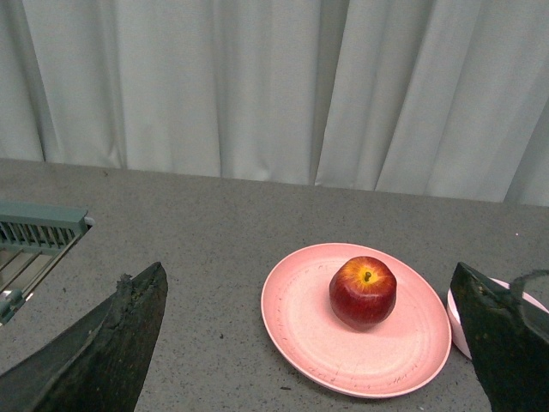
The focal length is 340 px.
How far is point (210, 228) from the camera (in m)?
0.59
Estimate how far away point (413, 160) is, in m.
0.67
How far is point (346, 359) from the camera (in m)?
0.39
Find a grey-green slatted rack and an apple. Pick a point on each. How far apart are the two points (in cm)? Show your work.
Grey-green slatted rack: at (39, 233), depth ≈ 61.7 cm
Apple: at (363, 287), depth ≈ 38.6 cm
Difference across the image ≈ 52.9 cm
Depth difference = 61.7 - 38.6 = 23.1 cm
Total distance = √(difference across the image² + depth difference²) = √(52.9² + 23.1²) = 57.7 cm
